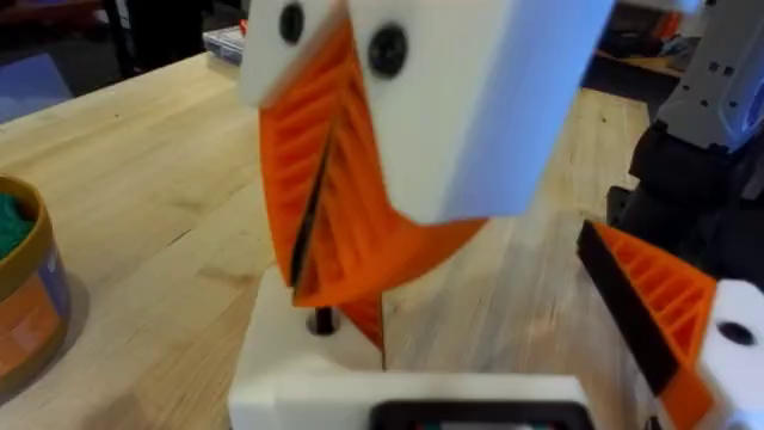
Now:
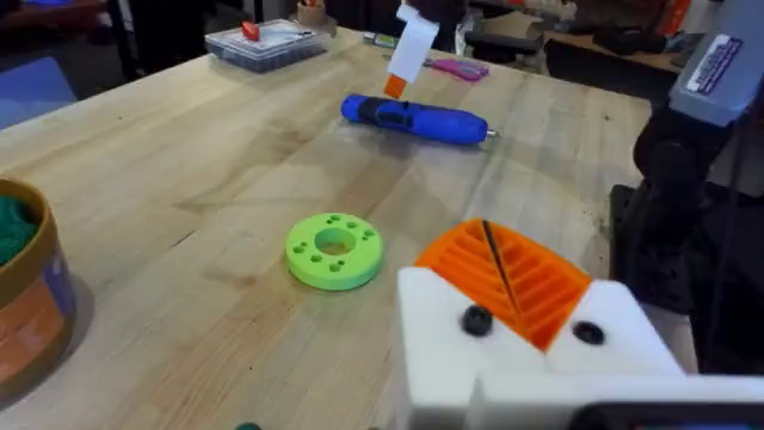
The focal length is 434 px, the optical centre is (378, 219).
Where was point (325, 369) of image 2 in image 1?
hidden
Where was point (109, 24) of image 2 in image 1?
[105, 21]
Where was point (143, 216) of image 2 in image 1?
[140, 214]
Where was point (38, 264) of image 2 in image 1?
[33, 262]
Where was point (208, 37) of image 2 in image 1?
[206, 35]
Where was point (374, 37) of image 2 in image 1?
hidden
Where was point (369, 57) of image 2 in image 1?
hidden
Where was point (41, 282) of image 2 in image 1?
[36, 280]
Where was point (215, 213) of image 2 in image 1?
[212, 211]
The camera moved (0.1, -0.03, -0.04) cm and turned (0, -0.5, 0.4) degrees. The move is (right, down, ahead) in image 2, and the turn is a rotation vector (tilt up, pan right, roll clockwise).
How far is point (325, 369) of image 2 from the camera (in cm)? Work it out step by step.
Match in image 1: hidden, so can't triangulate
Depth ≈ 31.6 cm
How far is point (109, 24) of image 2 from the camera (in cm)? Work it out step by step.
Match in image 1: (105, 21)
Lens distortion: small
Corrected for the turn = (105, 21) rotated by (0, 0.5, -0.4) degrees = (109, 24)
Parallax in x = 109 − 109 = 0 px, too small to triangulate
Depth ≈ 304.3 cm
